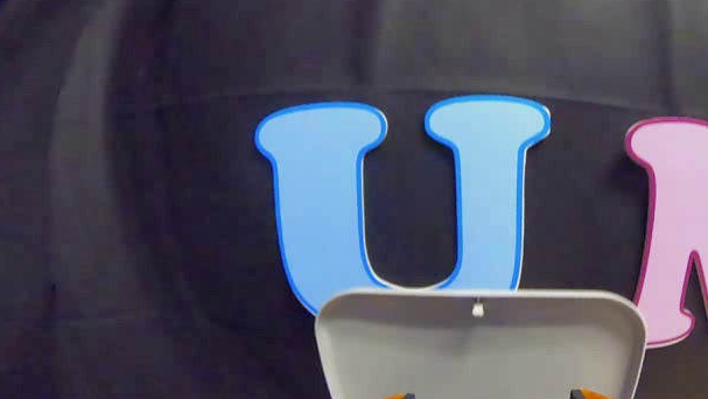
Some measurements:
Find the depth of the spot at 635,84.
The spot at 635,84 sits about 29.9 cm away.
The spot at 561,65 — depth?
33.3 cm from the camera.
is the spot at 365,200 behind the spot at 547,195 depth-wise
yep
From the camera, how far is the spot at 539,40?
About 34.1 cm.
I want to know how far the spot at 365,200 is from the spot at 660,49.
About 39.4 cm, straight-line.
the depth at the spot at 660,49?
The camera is 28.0 cm from the spot at 660,49.
How far do you reckon the spot at 547,195 is from the spot at 414,174?
Straight line: 14.6 cm.
